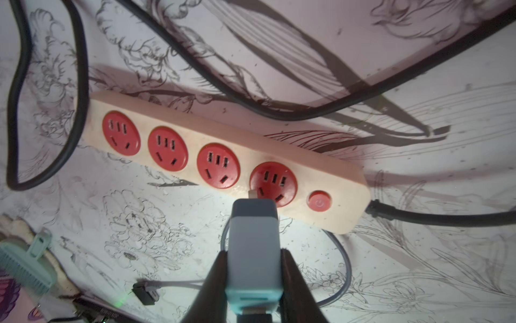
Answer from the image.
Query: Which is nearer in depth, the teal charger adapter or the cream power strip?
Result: teal charger adapter
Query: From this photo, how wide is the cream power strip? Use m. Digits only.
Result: 0.051
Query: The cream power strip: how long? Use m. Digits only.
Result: 0.231
